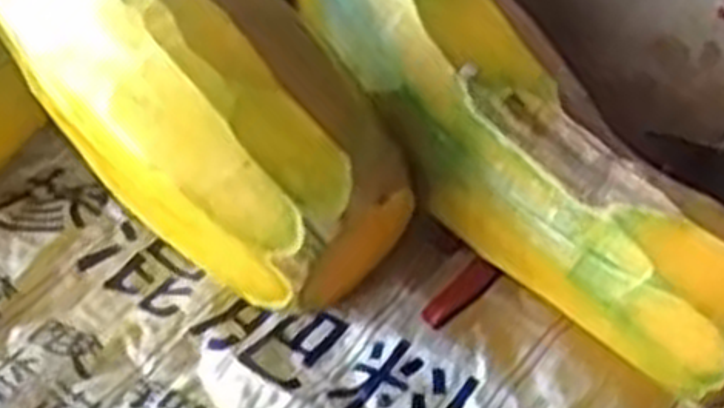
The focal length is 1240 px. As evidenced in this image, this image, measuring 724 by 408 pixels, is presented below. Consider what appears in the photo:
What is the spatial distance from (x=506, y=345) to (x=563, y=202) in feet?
0.27

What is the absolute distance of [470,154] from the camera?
0.63 metres

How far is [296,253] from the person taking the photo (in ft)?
1.94

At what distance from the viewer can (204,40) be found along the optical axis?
59.7 centimetres

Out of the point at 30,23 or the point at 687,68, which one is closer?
the point at 30,23

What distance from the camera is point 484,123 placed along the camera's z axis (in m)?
0.63

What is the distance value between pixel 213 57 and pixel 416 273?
0.541 ft

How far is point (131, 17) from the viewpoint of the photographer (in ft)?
1.98

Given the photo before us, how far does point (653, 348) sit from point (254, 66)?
0.23m

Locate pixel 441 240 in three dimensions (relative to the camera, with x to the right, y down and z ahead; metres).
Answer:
(0.044, 0.020, 0.687)

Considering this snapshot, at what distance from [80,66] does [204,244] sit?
10.5 cm

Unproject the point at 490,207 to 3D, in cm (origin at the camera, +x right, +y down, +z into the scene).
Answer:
(6.6, 0.2, 62.7)

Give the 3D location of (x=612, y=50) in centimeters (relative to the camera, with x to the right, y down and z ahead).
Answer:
(18.0, -11.1, 87.7)

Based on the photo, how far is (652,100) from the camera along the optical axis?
0.86 metres

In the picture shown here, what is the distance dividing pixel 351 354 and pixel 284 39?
0.16 meters

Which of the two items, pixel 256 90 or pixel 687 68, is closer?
pixel 256 90

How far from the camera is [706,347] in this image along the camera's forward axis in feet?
1.83

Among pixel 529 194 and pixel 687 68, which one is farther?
pixel 687 68

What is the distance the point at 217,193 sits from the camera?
0.58 metres

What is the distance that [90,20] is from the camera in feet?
2.00

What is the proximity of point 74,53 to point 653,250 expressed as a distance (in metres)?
0.29
